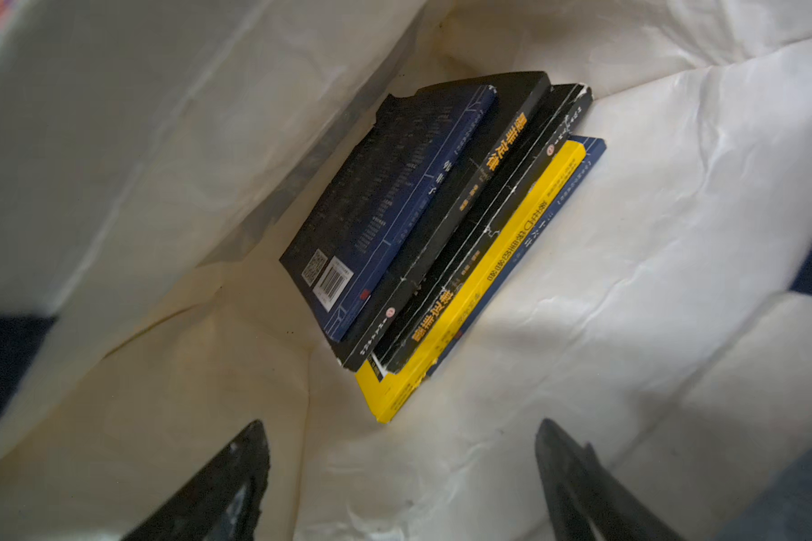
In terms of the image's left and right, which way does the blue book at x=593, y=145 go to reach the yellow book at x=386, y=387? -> left
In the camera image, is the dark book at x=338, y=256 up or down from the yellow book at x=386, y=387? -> up
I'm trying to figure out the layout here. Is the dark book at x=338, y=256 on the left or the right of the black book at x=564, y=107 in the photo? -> left
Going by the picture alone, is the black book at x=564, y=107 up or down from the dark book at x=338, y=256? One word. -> up
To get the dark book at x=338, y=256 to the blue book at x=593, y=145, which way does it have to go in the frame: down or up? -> up
